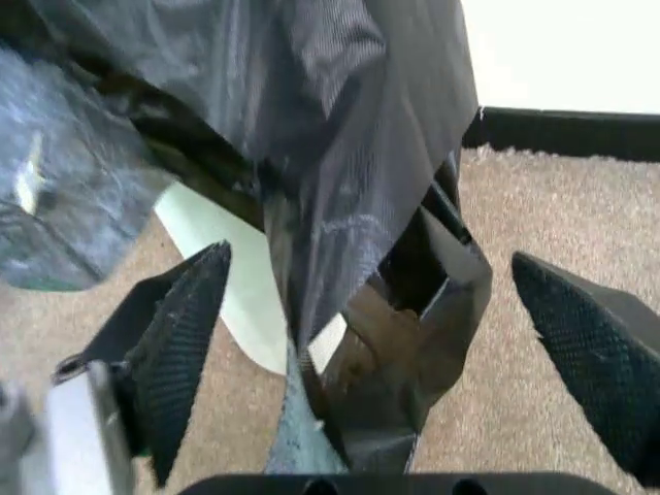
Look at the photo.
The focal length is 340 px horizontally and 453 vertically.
[request] Can you see whether point (496, 151) or point (526, 401) is farther from the camera?
[reply] point (496, 151)
[request] How far away from the viewer does point (597, 369) sit?
[reply] 8.5 cm
[request] Is the gap between the camera and point (526, 178) smaller than 96 cm?
[reply] yes
[request] camera to point (552, 196) distance pls
[reply] 44.3 cm
